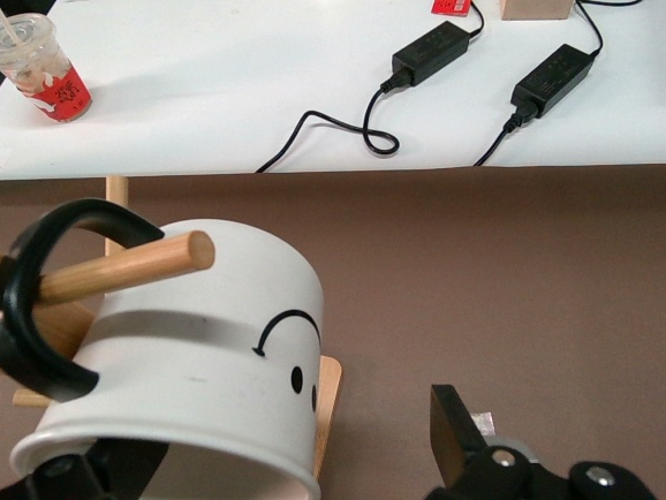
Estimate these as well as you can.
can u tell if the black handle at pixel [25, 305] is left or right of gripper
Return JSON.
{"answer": "left"}
